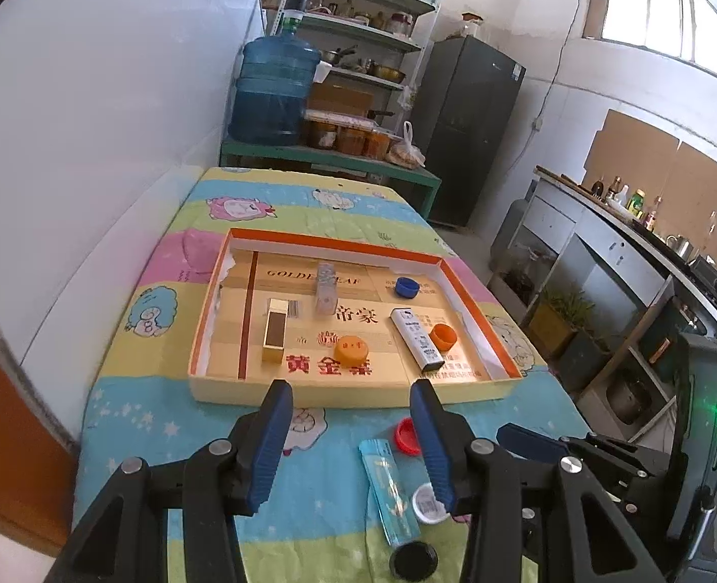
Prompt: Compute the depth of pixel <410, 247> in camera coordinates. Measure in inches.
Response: 20.8 in.

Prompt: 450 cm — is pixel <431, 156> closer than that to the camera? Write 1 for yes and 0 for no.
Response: 1

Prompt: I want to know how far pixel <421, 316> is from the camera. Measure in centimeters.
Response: 35.9 cm.

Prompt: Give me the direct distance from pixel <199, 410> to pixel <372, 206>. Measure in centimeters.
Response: 56.1 cm.

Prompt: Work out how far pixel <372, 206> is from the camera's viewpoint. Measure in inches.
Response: 26.0 in.

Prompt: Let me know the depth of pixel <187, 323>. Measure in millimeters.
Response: 257 mm.

